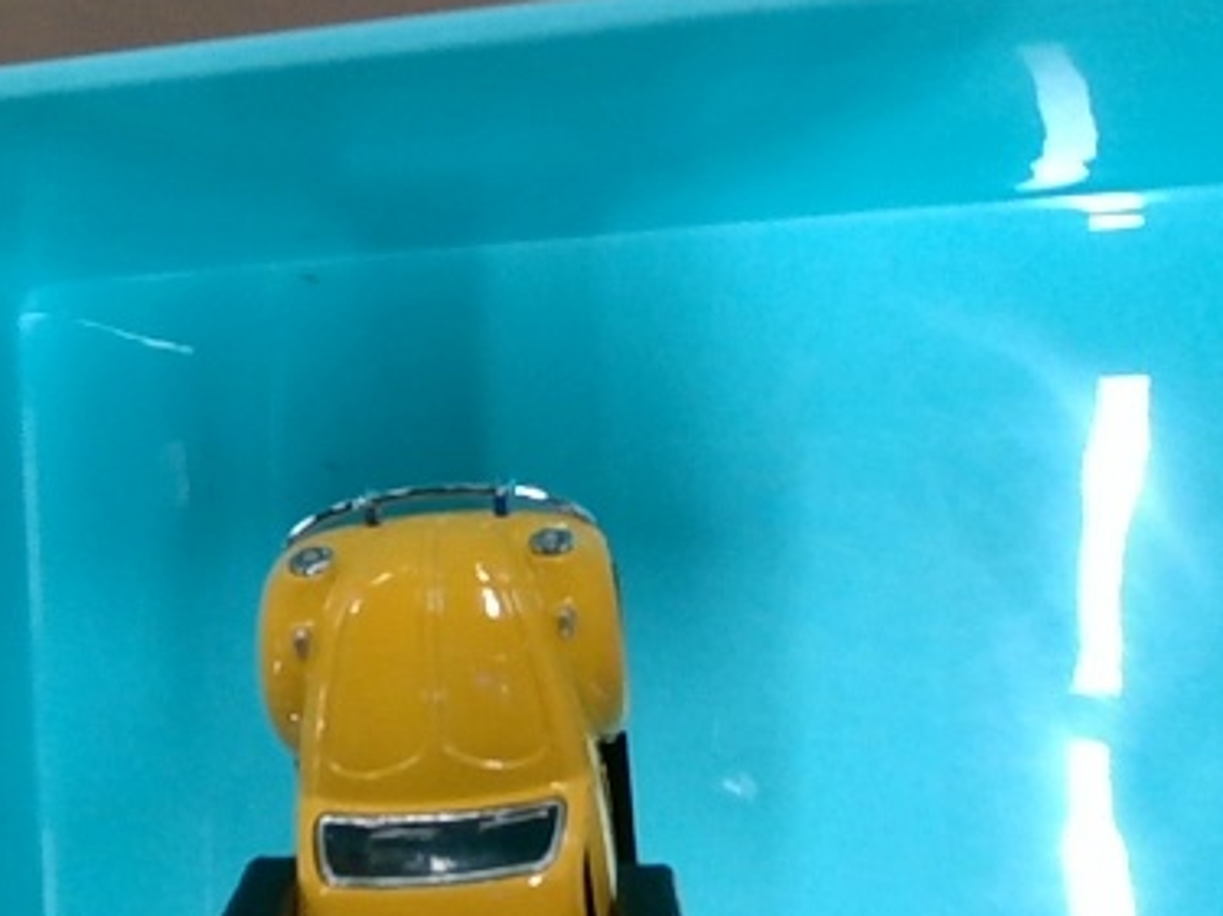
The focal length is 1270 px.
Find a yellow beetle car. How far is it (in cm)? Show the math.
Location: (438, 620)
Edge pixels: (299, 857), (616, 854)
Span in pixels = √((616 - 299)² + (857 - 854)²) = 317 px
Real span ≈ 3.7 cm
Distance from the camera = focal length · real span / span in pixels = 1270 · 3.7 / 317 = 14.8 cm
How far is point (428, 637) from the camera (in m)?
0.148
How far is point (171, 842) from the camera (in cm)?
26.8
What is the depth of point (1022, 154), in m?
0.209
